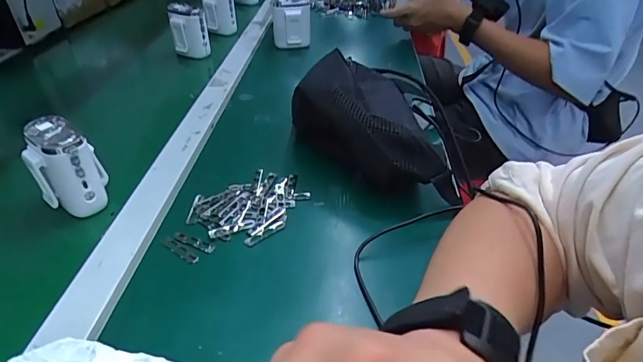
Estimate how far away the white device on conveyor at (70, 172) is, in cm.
41.2
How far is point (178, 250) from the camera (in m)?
0.378
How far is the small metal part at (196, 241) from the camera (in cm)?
38.8
